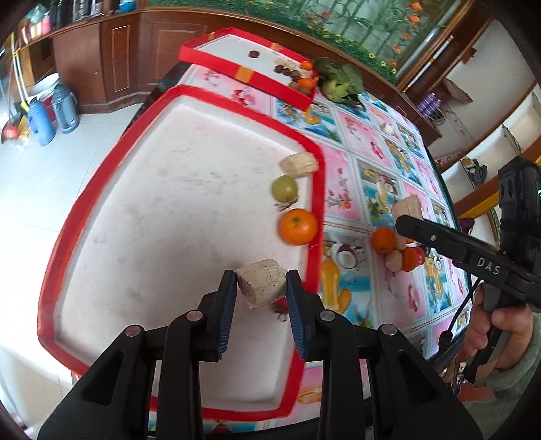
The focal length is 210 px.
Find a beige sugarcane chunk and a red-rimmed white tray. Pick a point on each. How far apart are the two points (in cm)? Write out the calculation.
Beige sugarcane chunk: pixel (262, 280), depth ≈ 11.1 cm
Red-rimmed white tray: pixel (177, 206), depth ≈ 17.3 cm
Difference across the image ≈ 8.6 cm
Depth difference = 17.3 − 11.1 = 6.2 cm
Distance = √(difference across the image² + depth difference²) = √(8.6² + 6.2²) = 10.6 cm
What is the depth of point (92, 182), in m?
0.122
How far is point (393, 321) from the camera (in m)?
0.214
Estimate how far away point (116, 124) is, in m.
1.010
